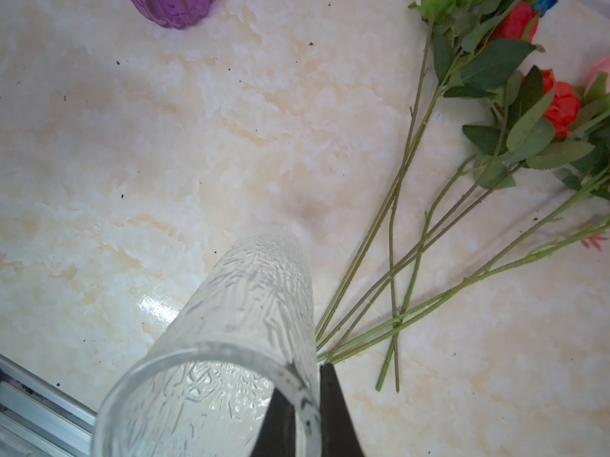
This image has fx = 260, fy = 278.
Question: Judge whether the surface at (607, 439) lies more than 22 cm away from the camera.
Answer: Yes.

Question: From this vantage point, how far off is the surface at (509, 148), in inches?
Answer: 11.2 in or so.

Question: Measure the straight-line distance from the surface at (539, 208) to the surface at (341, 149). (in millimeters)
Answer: About 252 mm.

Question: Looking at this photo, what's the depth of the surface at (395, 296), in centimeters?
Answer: Around 31.2 cm.

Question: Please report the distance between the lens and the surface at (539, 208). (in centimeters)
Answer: Depth: 32.2 cm.

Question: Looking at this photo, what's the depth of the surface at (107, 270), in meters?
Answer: The surface at (107, 270) sits about 0.308 m away.

